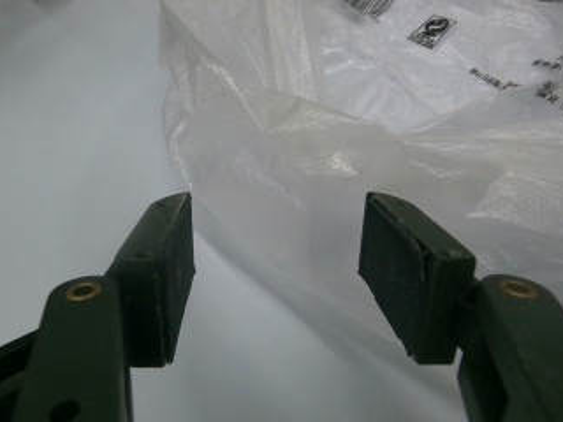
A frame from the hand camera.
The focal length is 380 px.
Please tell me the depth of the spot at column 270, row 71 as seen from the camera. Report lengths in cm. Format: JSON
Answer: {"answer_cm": 20.8}
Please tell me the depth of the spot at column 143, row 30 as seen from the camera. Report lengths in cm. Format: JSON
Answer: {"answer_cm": 26.7}
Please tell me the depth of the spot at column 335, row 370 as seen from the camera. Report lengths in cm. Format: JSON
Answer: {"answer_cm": 13.8}
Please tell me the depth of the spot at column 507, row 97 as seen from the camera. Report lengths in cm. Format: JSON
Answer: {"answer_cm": 17.3}
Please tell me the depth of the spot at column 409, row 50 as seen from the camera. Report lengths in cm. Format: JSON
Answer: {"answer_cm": 19.9}
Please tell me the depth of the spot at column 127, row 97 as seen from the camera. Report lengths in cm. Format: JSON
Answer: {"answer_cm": 23.6}
